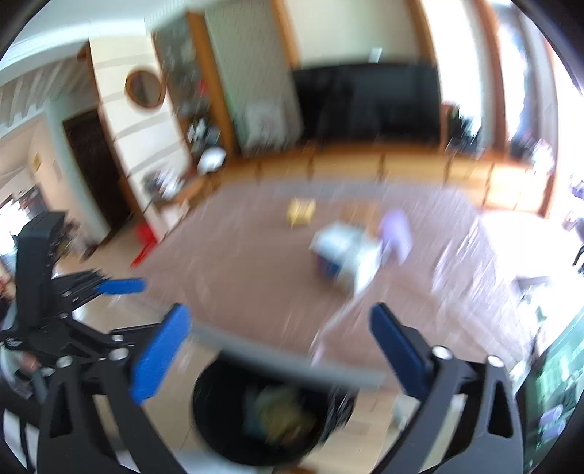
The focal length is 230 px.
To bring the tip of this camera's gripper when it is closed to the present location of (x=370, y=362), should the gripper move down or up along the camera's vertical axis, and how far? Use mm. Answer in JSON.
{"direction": "down", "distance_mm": 90}

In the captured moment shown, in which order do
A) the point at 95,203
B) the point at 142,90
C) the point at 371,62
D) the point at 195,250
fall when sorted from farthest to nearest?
the point at 95,203 → the point at 142,90 → the point at 371,62 → the point at 195,250

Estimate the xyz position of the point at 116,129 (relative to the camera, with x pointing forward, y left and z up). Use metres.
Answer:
(1.388, 1.451, 1.031)

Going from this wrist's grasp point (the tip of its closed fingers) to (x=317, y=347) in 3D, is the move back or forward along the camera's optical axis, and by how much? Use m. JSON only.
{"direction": "forward", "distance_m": 0.110}

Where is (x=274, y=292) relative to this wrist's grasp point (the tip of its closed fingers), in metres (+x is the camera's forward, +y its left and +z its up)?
(0.191, 0.012, -0.029)

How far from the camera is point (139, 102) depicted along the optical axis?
1.542 meters

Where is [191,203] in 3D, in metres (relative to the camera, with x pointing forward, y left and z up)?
(2.307, 0.994, 0.470)

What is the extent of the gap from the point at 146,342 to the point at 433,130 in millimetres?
2103

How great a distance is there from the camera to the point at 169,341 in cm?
8.5

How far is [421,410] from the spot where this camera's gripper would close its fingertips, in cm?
9.7

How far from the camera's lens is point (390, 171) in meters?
1.580

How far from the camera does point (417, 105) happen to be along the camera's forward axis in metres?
1.291

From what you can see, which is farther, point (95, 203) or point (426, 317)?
point (95, 203)

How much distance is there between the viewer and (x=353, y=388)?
192 mm

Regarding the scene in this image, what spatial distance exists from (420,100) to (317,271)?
183.3 centimetres

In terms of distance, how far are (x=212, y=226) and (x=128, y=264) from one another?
84.48 inches

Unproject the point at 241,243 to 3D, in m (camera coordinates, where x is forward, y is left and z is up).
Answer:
(0.431, 0.077, 0.005)

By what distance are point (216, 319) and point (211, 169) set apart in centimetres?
209.2

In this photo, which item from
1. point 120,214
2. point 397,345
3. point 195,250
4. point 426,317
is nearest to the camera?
point 397,345

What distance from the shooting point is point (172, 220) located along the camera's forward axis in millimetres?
2043

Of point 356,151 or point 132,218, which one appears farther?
point 132,218

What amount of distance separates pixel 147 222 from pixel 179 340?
224.2cm

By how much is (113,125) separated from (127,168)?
1.482 feet

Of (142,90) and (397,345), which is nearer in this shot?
(397,345)

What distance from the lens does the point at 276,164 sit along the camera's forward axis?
184.1cm

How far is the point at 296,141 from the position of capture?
7.068 feet

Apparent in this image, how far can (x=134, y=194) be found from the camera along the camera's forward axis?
173.1cm
